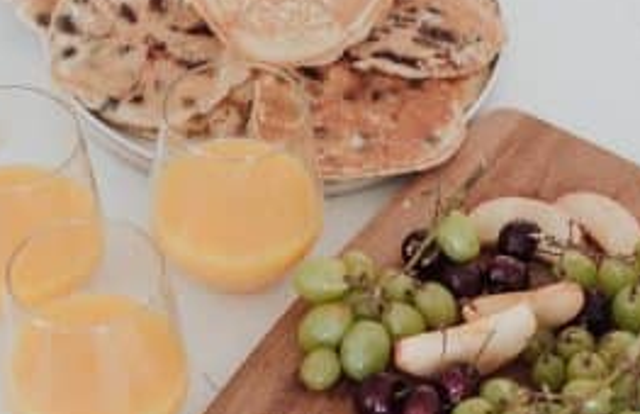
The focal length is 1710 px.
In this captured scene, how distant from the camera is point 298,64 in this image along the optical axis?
1.26 metres

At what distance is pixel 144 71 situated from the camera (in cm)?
126

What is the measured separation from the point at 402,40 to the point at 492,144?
4.4 inches

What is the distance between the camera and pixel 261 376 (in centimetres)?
108

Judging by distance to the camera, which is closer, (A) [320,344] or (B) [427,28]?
(A) [320,344]

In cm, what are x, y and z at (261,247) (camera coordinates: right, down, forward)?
(-4, 3, 113)

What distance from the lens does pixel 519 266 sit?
110 centimetres

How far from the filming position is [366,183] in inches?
48.2

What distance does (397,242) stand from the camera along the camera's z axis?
117cm

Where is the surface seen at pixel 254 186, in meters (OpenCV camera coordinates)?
(-0.04, -0.01, 1.12)

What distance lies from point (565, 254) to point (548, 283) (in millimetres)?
27

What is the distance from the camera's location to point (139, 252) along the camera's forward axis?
1046 millimetres

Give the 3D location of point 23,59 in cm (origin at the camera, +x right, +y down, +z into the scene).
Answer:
(-23, -11, 133)

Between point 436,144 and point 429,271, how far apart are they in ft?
0.40

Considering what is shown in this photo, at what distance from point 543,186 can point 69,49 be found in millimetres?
362

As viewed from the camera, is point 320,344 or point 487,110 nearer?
point 320,344

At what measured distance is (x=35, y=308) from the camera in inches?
40.0

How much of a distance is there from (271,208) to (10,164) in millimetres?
178

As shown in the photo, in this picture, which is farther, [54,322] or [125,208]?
[125,208]

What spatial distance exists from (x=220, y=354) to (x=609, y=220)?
11.0 inches

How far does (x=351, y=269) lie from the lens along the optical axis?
1.08 m
